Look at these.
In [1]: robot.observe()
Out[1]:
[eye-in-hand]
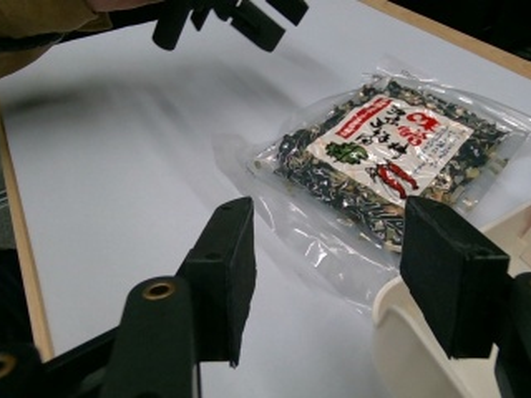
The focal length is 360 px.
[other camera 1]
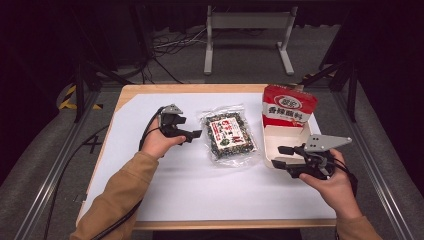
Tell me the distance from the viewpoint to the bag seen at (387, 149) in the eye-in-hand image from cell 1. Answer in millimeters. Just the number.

296

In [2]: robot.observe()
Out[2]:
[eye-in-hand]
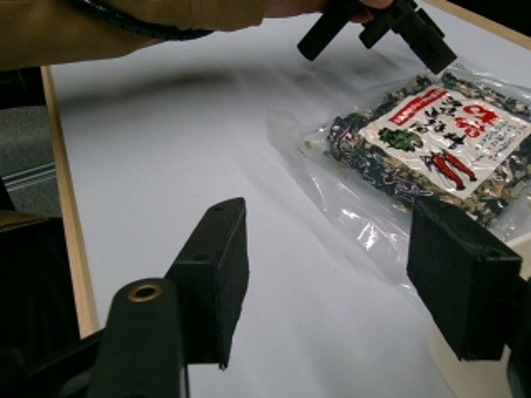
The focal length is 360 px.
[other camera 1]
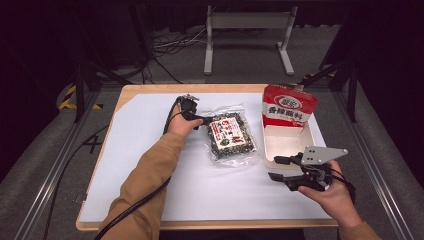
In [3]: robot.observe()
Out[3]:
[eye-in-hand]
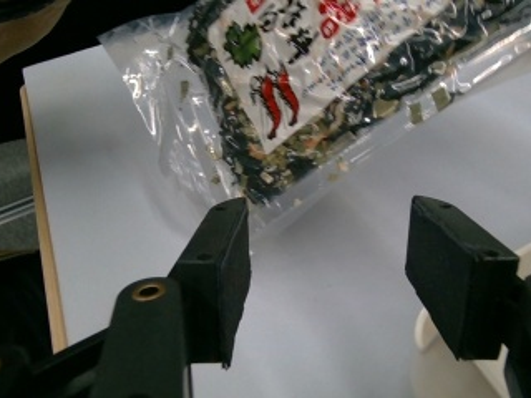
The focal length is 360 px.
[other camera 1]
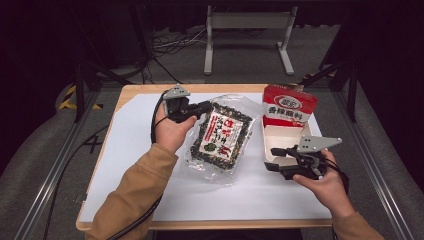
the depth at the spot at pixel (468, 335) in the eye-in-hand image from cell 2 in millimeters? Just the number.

71

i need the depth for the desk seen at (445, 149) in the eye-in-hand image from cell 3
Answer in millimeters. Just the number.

293

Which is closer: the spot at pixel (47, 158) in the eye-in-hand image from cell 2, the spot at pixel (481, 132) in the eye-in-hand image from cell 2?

spot at pixel (481, 132) in the eye-in-hand image from cell 2

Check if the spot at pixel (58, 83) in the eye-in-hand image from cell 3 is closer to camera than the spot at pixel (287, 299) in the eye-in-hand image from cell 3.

no

